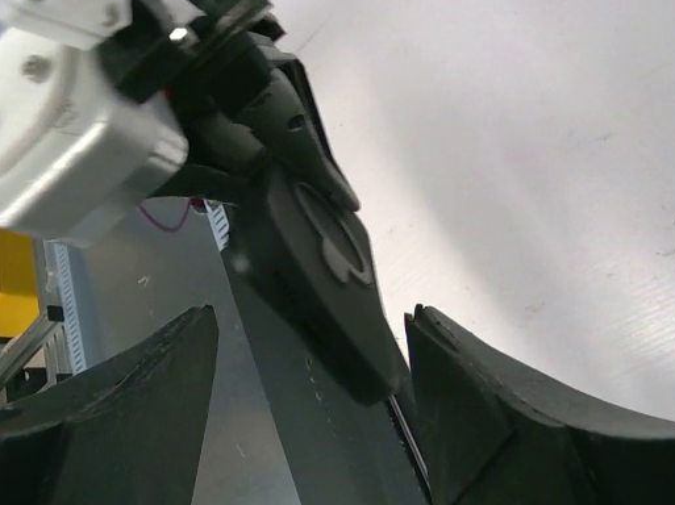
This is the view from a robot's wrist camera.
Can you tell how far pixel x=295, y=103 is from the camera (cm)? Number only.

19.0

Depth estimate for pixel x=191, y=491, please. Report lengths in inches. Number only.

4.7

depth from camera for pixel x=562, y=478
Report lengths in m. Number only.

0.059

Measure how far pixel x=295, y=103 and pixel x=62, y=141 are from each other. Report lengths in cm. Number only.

10.0

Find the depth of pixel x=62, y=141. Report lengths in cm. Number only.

10.5

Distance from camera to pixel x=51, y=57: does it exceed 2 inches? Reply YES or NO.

YES.

